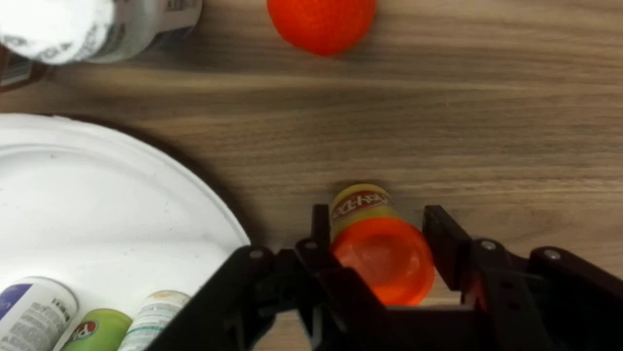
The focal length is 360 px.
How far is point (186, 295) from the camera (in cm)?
25.1
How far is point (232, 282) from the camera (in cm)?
10.3
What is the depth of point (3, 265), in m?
0.234
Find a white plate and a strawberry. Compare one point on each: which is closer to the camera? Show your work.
White plate: at (121, 204), depth: about 21.6 cm
Strawberry: at (323, 24), depth: about 13.2 cm
Compare the depths: 13.2 < 21.6
Answer: strawberry
